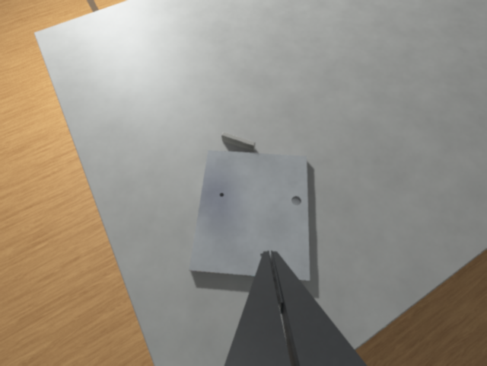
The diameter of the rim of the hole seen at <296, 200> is 1.6 cm.
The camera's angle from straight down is 24°.
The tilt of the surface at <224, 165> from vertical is 90°.
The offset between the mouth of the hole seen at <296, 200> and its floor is 1.0 cm.
